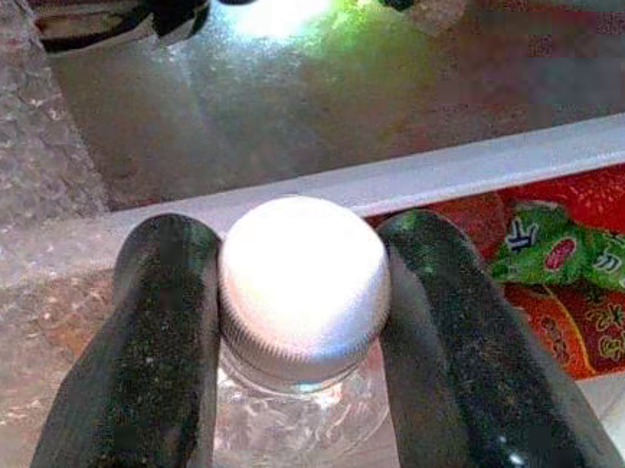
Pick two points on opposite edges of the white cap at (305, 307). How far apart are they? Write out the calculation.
Physical size ~ 2.9 cm
Endpoints: (302, 197), (307, 380)
Size in the image = sqrt((307 - 302)**2 + (380 - 197)**2) = 183 px
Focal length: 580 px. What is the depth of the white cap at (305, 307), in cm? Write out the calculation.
Depth = focal length * physical size / size in the image = 580 * 2.9 / 183 = 9.2 cm
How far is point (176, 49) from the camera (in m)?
0.429
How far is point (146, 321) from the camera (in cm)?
6.8
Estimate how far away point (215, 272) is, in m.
0.087
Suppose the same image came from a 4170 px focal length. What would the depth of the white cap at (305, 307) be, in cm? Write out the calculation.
Depth = focal length * physical size / size in the image = 4170 * 2.9 / 183 = 66.1 cm
